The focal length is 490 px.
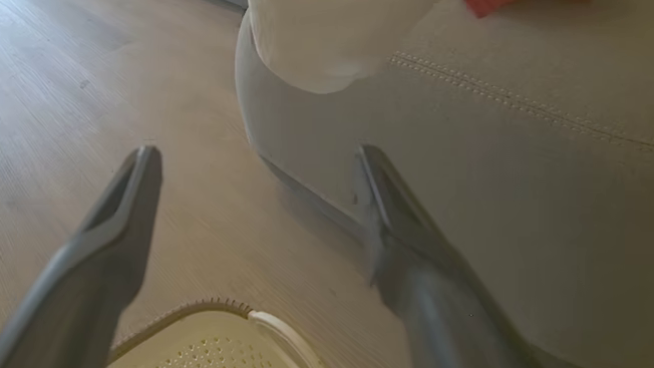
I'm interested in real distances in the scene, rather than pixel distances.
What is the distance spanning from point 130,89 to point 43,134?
0.22 metres

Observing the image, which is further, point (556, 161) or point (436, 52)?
point (436, 52)

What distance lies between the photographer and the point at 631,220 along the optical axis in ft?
1.26

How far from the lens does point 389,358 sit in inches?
24.73

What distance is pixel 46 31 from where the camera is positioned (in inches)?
54.69

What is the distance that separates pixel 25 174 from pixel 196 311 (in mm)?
624

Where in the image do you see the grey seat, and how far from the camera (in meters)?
(634, 107), 0.378 meters

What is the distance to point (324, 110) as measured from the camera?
560 mm

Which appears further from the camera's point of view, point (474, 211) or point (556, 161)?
point (474, 211)

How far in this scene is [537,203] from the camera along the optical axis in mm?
418

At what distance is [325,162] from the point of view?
608mm

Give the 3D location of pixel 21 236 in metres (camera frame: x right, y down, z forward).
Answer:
(-0.505, 0.090, 0.789)

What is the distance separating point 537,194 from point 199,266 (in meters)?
0.49

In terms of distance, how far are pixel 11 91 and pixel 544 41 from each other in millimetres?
1212

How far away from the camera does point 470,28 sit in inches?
17.94

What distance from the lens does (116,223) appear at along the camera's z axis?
8.4 cm

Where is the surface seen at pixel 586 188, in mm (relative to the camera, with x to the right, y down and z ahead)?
(190, 1, 390)

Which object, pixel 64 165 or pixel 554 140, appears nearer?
pixel 554 140
